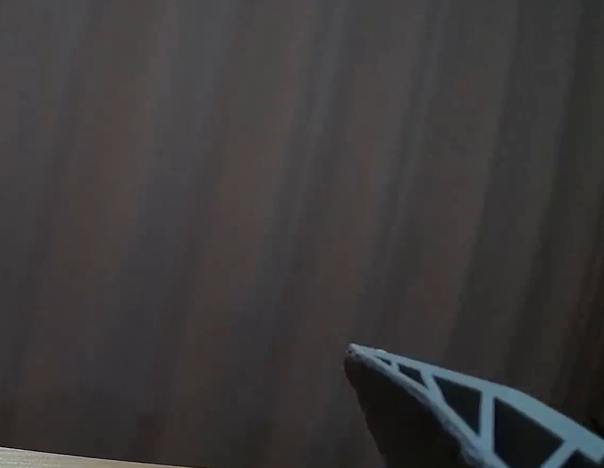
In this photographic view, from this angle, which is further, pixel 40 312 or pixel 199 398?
pixel 199 398

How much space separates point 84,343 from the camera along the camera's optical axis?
831mm

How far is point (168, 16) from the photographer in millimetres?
812

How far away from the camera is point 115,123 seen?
80.1 cm

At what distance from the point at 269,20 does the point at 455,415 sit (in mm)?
894

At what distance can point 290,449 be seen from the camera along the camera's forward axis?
3.366 ft

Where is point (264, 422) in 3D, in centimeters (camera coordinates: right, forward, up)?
(-6.3, 99.2, -36.3)

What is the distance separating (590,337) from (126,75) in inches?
48.77

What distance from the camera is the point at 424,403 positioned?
0.294 ft

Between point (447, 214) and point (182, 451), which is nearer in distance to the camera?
point (182, 451)

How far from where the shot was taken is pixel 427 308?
1.096 metres

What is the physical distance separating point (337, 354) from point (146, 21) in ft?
2.311

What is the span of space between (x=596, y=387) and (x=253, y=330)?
38.08 inches

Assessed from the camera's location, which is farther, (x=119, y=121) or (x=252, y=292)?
(x=252, y=292)

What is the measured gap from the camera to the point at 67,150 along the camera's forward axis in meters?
0.777

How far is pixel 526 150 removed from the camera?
115.4 centimetres

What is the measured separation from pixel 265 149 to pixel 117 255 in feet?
1.050

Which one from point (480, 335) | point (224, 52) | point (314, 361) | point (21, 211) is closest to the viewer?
point (21, 211)

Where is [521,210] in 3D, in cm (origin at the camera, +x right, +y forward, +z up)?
(47.1, 116.3, 4.9)

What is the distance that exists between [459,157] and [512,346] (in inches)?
17.80

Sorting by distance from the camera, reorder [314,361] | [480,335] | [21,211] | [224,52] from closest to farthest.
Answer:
1. [21,211]
2. [224,52]
3. [314,361]
4. [480,335]

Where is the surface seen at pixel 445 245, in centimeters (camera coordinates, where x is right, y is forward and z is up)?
(29.1, 109.2, -2.4)

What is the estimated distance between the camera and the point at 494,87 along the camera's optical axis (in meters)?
1.097
